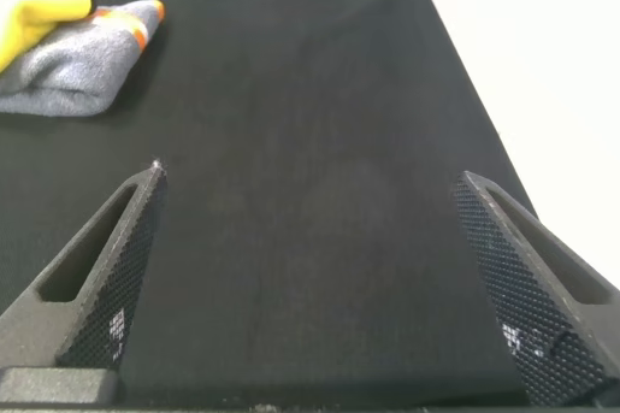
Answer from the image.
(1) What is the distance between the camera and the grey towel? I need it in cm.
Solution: 37.8
